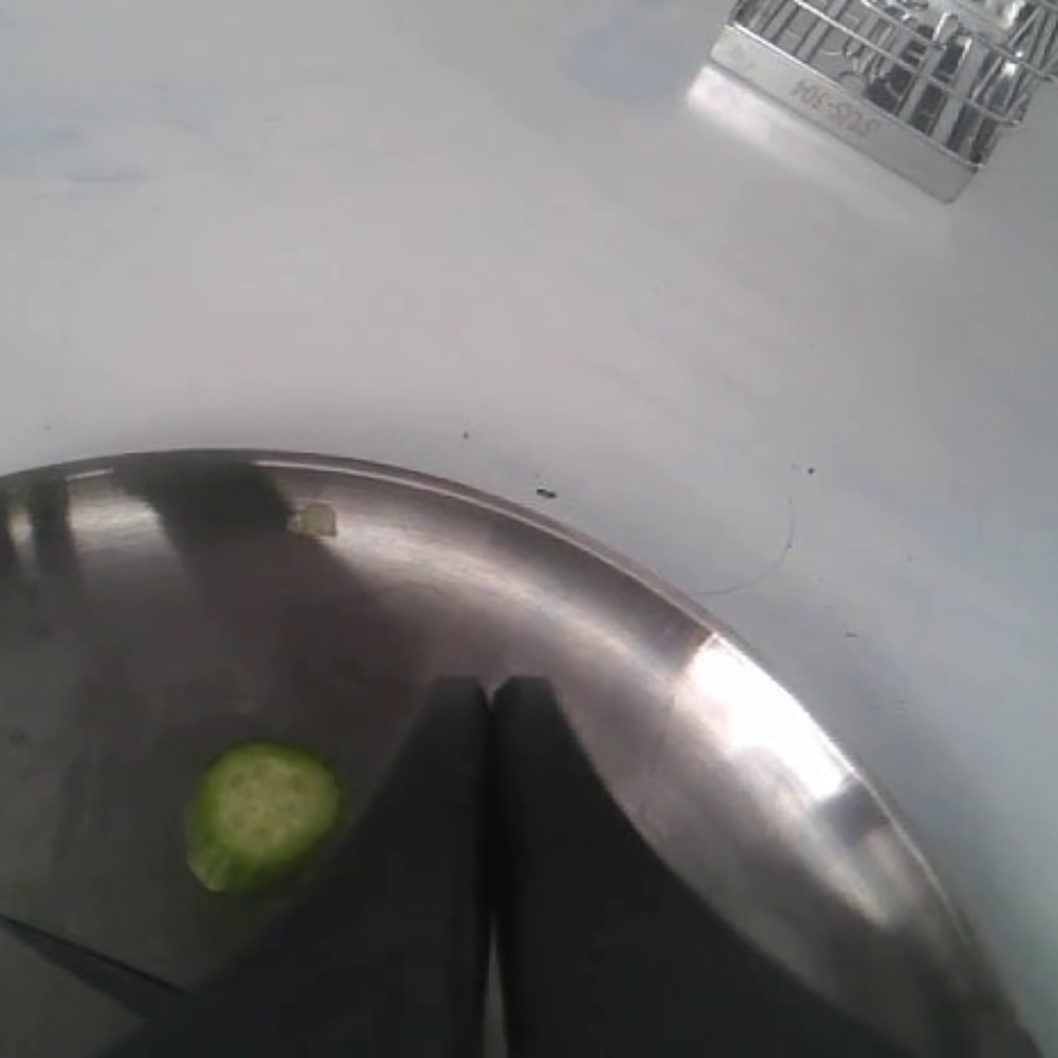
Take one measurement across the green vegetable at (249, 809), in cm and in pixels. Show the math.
Physical size: about 2.2 cm
Opposite edges: (209, 769), (301, 860)
Size in the image = sqrt((301 - 209)^2 + (860 - 769)^2) = 129 px
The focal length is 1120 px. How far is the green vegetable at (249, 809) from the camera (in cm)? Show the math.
Depth = focal length * physical size / size in the image = 1120 * 2.2 / 129 = 19.1 cm
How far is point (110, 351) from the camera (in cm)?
24.8
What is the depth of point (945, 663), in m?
0.267
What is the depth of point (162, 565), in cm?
21.7
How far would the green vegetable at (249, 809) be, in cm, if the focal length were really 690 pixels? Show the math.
Depth = focal length * physical size / size in the image = 690 * 2.2 / 129 = 11.8 cm
